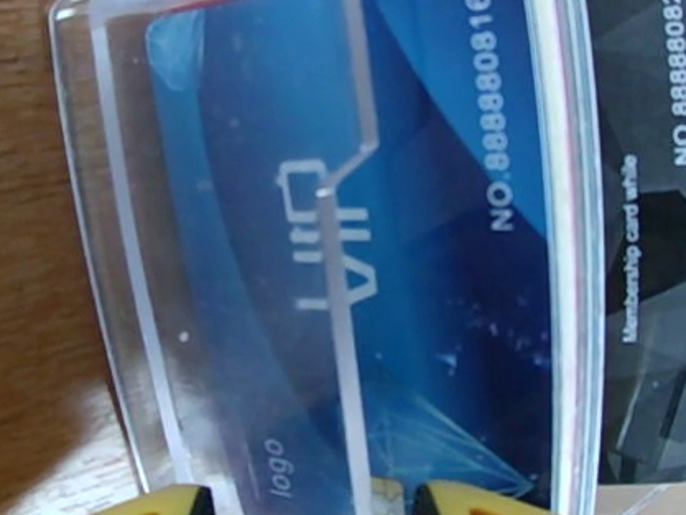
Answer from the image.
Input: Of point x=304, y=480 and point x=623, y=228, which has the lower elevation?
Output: point x=304, y=480
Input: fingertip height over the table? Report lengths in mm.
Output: 31 millimetres
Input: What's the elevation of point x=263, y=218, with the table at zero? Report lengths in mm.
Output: 25 millimetres
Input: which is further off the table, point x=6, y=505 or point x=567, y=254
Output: point x=567, y=254
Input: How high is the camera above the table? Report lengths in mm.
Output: 98 millimetres
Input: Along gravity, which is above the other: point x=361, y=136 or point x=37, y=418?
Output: point x=361, y=136
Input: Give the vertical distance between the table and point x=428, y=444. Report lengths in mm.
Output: 42 millimetres
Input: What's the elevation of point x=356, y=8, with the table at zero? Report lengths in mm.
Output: 41 millimetres
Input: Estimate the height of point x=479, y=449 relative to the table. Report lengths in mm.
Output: 48 millimetres
